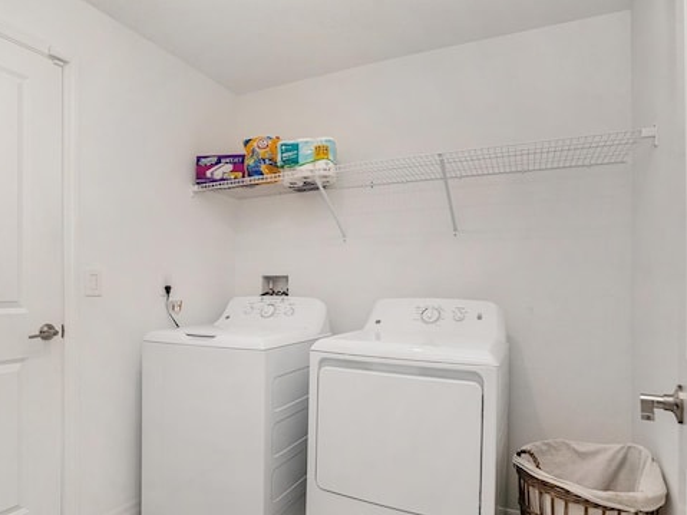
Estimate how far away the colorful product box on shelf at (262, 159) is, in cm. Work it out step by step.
Edge pixels: (261, 135), (261, 177)
Physical span: about 23.5 cm
Apparent span = 177 - 135 = 42 px
Focal length: about 420 px
Distance from the camera = focal length * physical span / apparent span = 420 * 23.5 / 42 = 235.0 cm
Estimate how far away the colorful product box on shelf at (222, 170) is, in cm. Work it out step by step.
Edge pixels: (194, 170), (244, 167)
Physical span: about 29.5 cm
Apparent span = sqrt((244 - 194)^2 + (170 - 167)^2) = 50 px
Distance from the camera = focal length * physical span / apparent span = 420 * 29.5 / 50 = 247.8 cm
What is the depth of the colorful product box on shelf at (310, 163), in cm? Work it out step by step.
Edge pixels: (277, 163), (336, 163)
Physical span: about 31.1 cm
Apparent span = 336 - 277 = 59 px
Distance from the camera = focal length * physical span / apparent span = 420 * 31.1 / 59 = 221.4 cm
